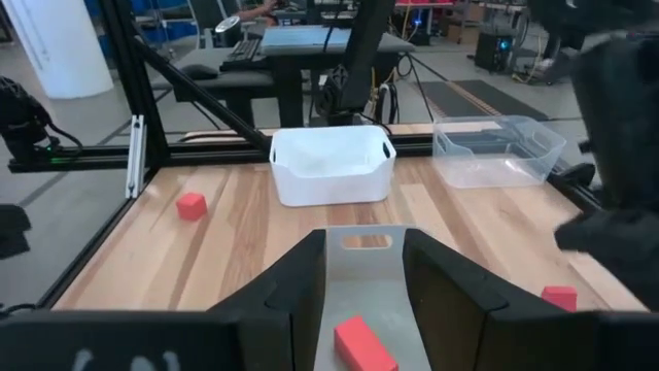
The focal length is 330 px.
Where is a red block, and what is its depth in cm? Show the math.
Position in the image: (191, 204)
Edge pixels: (191, 193), (191, 221)
Size in pixels = 221 - 193 = 28 px
Real size ≈ 4.2 cm
Distance = focal length × real size / size in pixels = 330 × 4.2 / 28 = 49.5 cm
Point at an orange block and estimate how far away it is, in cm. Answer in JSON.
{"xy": [559, 295], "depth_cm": 34.6}
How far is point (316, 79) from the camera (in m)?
1.02
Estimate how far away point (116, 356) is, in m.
0.04
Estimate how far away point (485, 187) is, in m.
0.58
